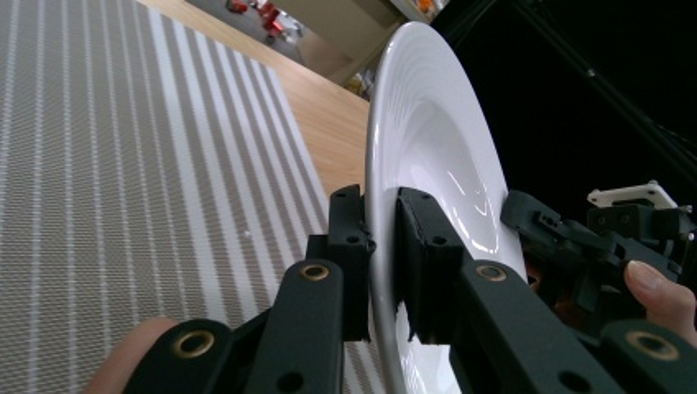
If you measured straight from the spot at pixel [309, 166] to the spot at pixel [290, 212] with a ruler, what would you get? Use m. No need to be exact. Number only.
0.08

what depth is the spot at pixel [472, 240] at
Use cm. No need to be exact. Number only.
21

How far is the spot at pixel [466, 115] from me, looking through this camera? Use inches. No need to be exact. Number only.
8

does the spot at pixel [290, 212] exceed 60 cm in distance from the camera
no

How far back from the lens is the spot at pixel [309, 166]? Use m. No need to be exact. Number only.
0.37

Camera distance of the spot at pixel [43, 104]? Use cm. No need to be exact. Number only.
20

